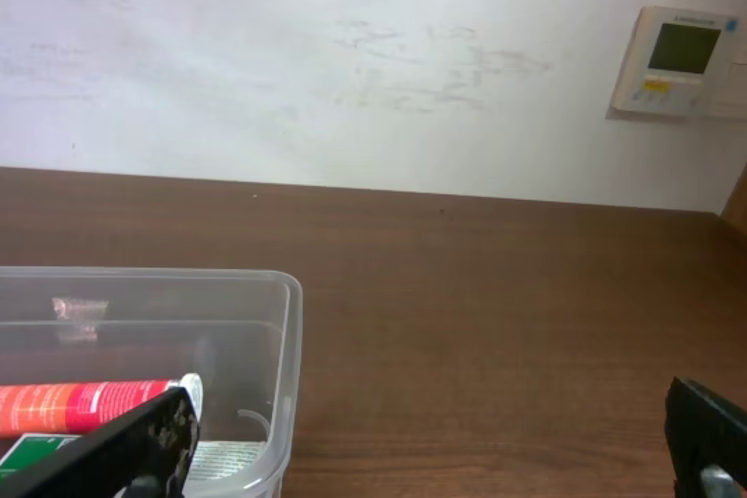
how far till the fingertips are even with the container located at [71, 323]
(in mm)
148 mm.
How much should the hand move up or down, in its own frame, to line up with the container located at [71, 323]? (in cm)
The gripper should go 8.0 cm down.
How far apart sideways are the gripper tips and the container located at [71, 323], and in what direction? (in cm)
My estimate is 20.2 cm left.
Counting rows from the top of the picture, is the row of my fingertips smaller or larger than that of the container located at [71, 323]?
The row number is larger for the fingertips.
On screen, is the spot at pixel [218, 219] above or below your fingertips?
In the camera image, the spot at pixel [218, 219] is above the fingertips.
